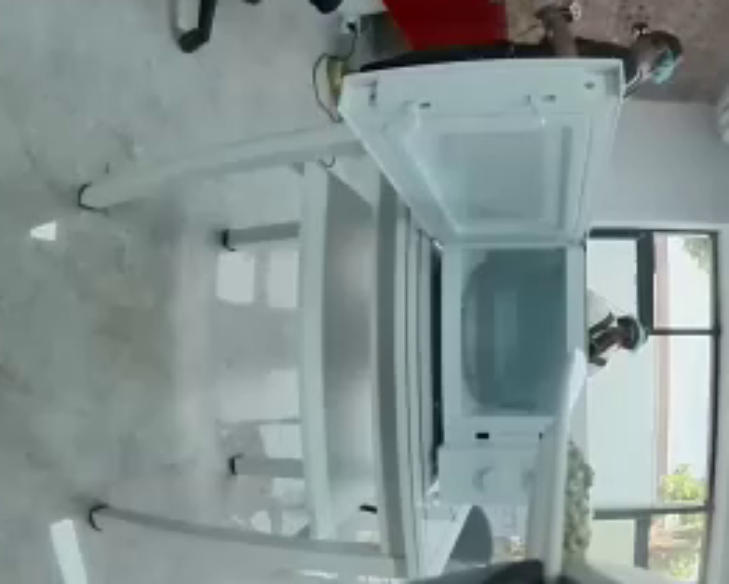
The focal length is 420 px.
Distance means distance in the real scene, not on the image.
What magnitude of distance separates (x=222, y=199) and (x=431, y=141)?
3.462 ft

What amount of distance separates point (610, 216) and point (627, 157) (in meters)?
0.51

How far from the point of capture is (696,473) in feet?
7.74

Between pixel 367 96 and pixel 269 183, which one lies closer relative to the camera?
pixel 367 96

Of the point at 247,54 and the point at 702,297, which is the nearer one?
the point at 247,54

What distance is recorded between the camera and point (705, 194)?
2502 millimetres

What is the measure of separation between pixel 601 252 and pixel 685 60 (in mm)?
1585

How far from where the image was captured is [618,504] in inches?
102.40

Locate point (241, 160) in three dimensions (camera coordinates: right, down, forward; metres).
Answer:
(-0.200, -0.207, 0.712)

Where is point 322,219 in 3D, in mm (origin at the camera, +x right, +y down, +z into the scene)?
(-70, -118, 731)

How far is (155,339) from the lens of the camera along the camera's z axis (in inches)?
42.45

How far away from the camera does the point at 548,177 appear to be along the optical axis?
1.334 ft

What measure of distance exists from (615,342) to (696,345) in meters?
1.68

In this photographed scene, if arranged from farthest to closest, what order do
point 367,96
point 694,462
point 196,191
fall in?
1. point 694,462
2. point 196,191
3. point 367,96

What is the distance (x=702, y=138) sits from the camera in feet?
8.36

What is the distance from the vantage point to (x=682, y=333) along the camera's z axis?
2569 mm

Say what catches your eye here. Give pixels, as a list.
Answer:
- plate (571, 426)

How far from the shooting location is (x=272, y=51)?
4.975 feet
